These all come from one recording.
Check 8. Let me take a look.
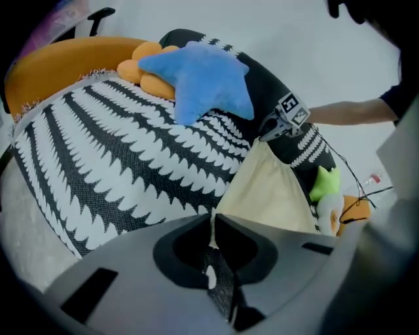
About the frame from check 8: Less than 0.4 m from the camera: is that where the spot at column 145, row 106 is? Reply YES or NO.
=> YES
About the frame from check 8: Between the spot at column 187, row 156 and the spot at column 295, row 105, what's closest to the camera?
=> spot at column 187, row 156
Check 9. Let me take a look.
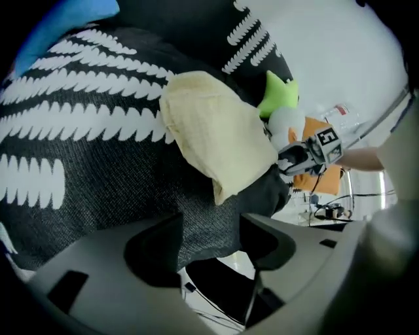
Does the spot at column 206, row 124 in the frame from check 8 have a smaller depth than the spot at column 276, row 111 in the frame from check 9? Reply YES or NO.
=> YES
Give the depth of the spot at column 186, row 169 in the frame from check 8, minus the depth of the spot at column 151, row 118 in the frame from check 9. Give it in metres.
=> 0.042
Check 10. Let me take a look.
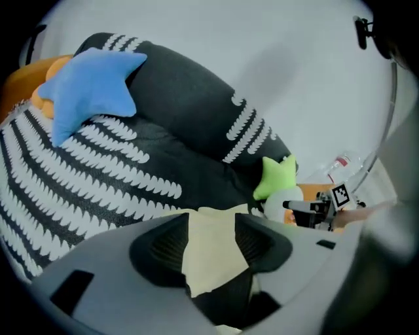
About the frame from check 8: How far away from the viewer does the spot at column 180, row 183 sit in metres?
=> 0.133
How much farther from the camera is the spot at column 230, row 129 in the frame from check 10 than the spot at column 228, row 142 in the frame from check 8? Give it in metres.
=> 0.134
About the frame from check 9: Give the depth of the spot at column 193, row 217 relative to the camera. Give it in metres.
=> 0.120
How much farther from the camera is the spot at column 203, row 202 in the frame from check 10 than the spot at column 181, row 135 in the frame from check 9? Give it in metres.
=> 0.140
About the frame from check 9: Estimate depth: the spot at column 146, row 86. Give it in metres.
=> 0.108
